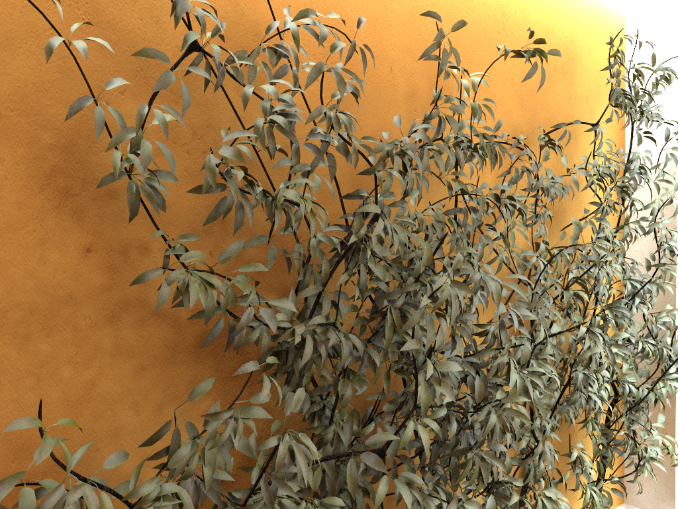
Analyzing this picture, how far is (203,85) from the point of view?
61.8 inches

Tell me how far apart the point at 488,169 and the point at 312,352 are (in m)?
1.23

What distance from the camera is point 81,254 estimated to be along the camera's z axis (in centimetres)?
138

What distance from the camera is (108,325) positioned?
4.67 feet

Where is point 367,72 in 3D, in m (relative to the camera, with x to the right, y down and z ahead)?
(0.09, -0.60, 1.93)

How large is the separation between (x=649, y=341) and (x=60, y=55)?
2504 mm

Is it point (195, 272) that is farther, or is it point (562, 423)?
point (562, 423)

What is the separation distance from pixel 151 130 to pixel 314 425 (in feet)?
2.87

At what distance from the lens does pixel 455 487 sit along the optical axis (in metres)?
1.53

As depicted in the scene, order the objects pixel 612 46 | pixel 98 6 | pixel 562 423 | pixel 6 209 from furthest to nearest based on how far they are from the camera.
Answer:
pixel 562 423 → pixel 612 46 → pixel 98 6 → pixel 6 209

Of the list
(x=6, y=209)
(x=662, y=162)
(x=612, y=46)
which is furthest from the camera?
(x=662, y=162)

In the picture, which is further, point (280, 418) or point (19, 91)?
point (280, 418)

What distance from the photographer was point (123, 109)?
144 centimetres

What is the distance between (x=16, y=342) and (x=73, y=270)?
20 centimetres

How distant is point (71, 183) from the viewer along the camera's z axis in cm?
137

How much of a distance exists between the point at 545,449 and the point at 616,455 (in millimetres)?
1342

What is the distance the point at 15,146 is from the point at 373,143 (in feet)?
3.50

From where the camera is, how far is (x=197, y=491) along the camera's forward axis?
128cm

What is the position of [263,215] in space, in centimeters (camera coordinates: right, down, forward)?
(-22, -11, 169)

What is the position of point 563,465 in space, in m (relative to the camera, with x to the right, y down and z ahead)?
(1.03, 0.97, 2.70)

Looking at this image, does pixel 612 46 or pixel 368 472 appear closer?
pixel 368 472

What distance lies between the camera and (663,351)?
2549mm

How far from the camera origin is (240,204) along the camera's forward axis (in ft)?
4.32
